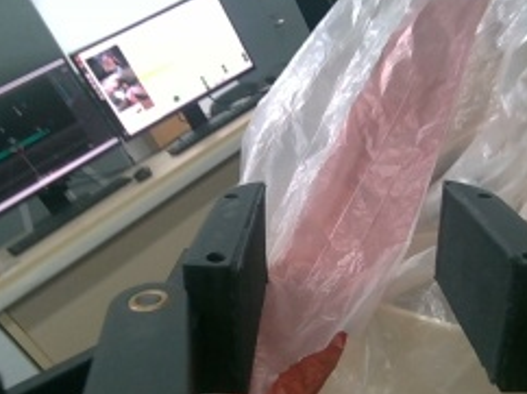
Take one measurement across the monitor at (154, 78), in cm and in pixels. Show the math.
True size ≈ 57.0 cm
Opposite edges: (105, 102), (239, 38)
Size in pixels = √((239 - 105)² + (102 - 38)²) = 148 px
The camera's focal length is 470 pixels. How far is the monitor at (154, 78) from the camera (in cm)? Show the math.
Depth = focal length × true size / size in pixels = 470 × 57.0 / 148 = 181.0 cm
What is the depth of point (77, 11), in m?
3.983
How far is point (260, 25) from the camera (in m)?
4.908
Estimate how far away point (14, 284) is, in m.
1.226
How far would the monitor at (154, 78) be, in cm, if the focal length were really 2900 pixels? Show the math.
Depth = focal length × true size / size in pixels = 2900 × 57.0 / 148 = 1116.9 cm
